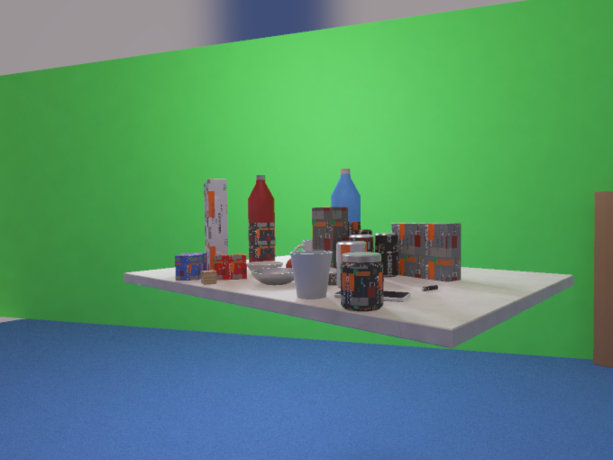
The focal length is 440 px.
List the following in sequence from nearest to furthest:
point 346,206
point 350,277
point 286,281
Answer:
point 350,277
point 286,281
point 346,206

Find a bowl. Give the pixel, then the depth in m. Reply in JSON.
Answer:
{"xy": [273, 278], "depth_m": 1.087}

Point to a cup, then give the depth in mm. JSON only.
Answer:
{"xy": [311, 273], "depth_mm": 910}

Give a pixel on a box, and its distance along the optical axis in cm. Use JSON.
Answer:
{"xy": [190, 265], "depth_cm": 123.4}

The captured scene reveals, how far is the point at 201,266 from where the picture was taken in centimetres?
126.8

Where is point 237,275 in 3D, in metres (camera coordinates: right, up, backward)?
(-0.192, -0.128, -1.234)

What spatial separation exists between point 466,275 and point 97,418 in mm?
2020

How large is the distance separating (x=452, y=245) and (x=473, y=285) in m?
0.120

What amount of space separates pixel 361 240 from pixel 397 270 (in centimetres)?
18.2

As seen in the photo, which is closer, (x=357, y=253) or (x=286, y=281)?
(x=357, y=253)

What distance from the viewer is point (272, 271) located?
1.204m

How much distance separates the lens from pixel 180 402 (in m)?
2.443

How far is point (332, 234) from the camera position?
3.907ft

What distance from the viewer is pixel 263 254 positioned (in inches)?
56.22

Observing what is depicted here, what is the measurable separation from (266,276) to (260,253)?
345 millimetres

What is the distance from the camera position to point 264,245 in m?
1.428

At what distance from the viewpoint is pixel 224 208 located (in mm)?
1304

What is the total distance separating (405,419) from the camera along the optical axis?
7.101 ft

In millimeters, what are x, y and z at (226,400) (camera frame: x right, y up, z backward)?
(-444, -949, -2462)

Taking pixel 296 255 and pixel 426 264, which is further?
pixel 426 264
